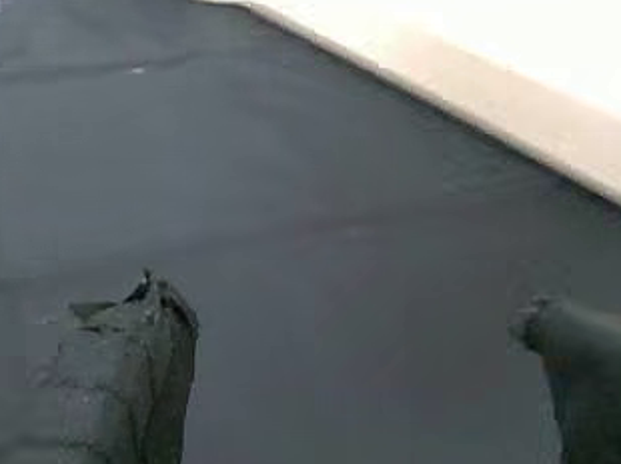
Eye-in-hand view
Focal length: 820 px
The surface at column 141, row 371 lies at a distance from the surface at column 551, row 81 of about 31.2 cm.
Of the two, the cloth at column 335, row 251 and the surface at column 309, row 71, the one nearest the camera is the cloth at column 335, row 251.
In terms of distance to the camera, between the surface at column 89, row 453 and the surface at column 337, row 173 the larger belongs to the surface at column 337, row 173.
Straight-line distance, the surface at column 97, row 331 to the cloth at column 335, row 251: 21.9 cm.
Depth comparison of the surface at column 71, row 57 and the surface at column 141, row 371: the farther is the surface at column 71, row 57.
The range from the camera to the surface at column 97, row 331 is 8.5 cm.
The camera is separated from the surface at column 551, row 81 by 35.6 cm.
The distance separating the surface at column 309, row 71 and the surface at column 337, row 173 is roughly 12.3 cm.
